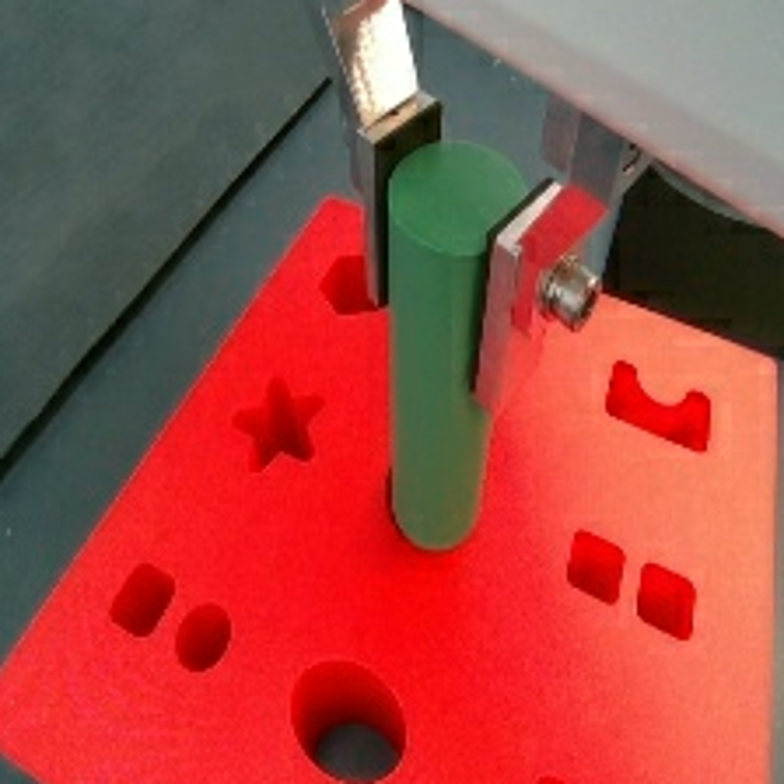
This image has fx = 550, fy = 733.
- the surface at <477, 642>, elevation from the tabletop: 50 millimetres
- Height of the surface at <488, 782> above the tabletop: 50 millimetres
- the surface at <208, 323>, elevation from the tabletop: 0 millimetres
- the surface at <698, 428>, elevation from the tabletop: 40 millimetres
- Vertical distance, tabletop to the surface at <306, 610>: 50 millimetres
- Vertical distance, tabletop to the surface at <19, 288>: 36 millimetres
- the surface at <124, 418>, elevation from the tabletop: 0 millimetres
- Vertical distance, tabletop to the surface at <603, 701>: 50 millimetres
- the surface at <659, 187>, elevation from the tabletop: 58 millimetres
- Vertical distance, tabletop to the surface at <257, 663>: 50 millimetres
